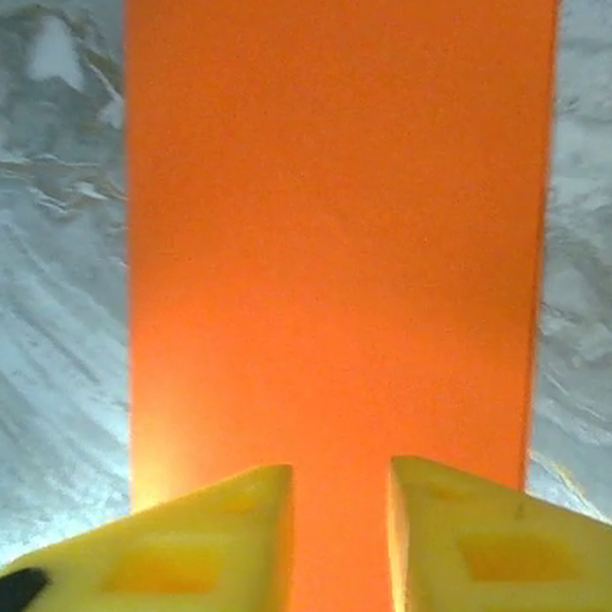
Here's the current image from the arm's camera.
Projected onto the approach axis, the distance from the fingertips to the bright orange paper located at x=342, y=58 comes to 3 inches.
